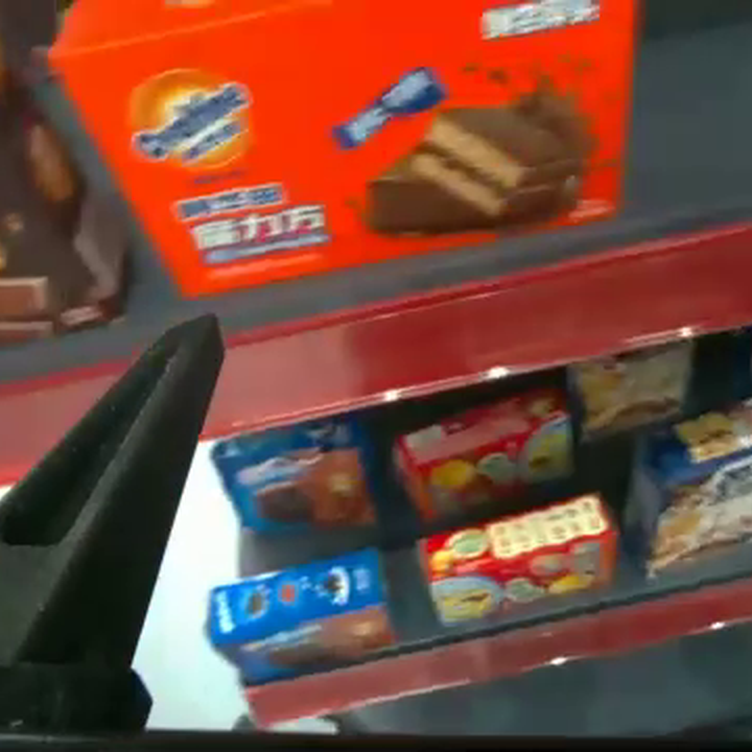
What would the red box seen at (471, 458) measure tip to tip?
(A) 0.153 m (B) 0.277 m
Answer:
A
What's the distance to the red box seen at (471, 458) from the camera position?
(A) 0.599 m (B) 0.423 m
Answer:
A
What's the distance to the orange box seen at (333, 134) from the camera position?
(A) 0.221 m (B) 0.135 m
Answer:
A
